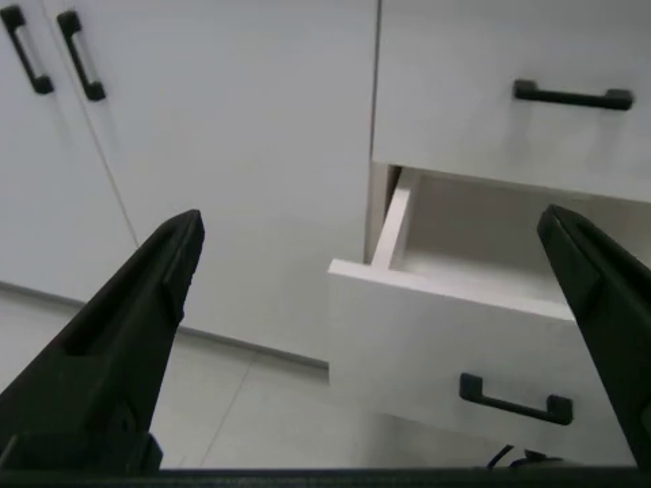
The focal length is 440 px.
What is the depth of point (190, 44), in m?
0.470
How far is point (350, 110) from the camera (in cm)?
47.0
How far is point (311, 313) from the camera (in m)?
0.694
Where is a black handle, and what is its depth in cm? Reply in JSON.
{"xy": [617, 100], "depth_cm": 38.3}
